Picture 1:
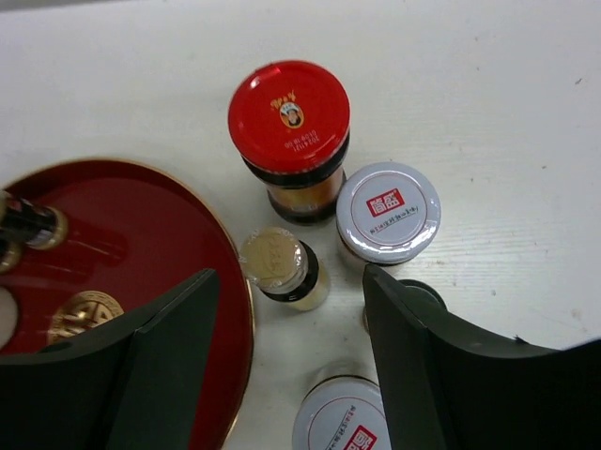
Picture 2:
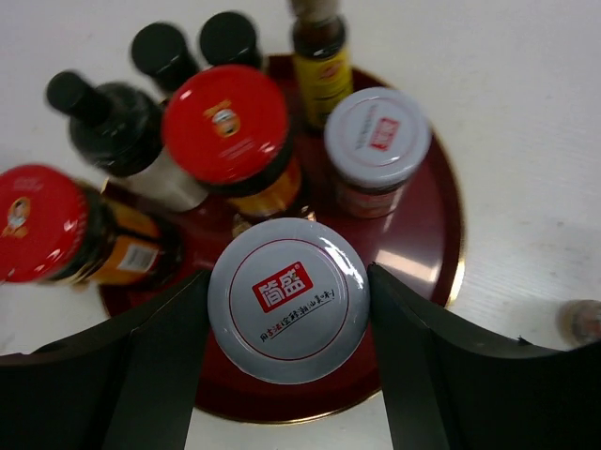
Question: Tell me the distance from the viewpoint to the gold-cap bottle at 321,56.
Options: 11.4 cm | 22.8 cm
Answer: 22.8 cm

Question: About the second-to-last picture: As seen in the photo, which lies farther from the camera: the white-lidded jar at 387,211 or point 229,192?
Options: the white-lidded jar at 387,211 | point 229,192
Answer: point 229,192

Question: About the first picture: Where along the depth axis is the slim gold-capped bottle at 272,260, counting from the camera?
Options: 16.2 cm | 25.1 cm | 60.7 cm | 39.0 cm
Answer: 16.2 cm

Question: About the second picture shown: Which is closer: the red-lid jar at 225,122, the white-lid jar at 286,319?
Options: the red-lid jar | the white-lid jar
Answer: the white-lid jar

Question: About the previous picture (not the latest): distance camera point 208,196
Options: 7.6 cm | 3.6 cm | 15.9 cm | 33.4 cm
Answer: 33.4 cm

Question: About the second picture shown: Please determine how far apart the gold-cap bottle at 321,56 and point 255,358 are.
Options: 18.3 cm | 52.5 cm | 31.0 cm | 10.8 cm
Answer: 18.3 cm

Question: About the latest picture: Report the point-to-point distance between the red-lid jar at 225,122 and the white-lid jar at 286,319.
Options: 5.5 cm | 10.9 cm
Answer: 10.9 cm

